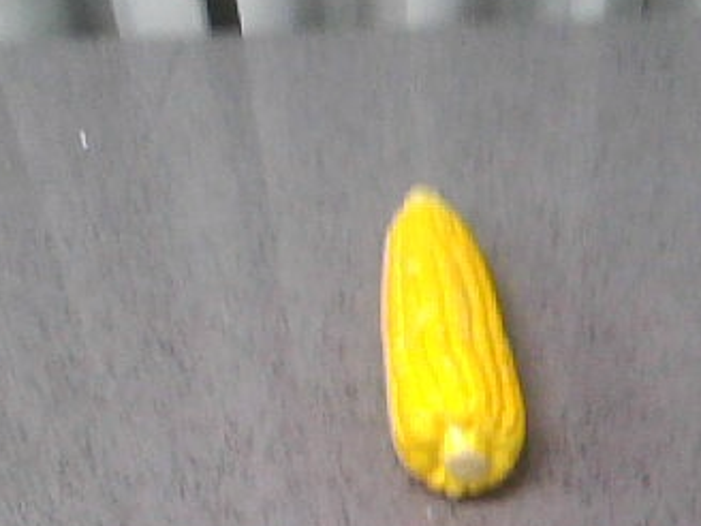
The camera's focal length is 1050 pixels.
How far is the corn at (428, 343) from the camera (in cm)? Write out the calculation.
Real span ~ 4.6 cm
Endpoints: (384, 351), (502, 331)
Span in the image = sqrt((502 - 384)**2 + (351 - 331)**2) = 120 px
Depth = focal length * real span / span in the image = 1050 * 4.6 / 120 = 40.2 cm
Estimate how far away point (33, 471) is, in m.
0.410
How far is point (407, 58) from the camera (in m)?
0.663
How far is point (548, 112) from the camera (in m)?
0.606
